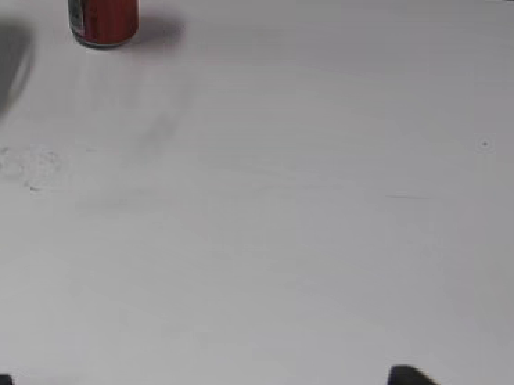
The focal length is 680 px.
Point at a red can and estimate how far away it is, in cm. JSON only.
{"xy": [104, 18], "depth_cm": 52.7}
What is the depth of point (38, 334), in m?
0.37
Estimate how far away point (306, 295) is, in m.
0.40
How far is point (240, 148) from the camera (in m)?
0.48
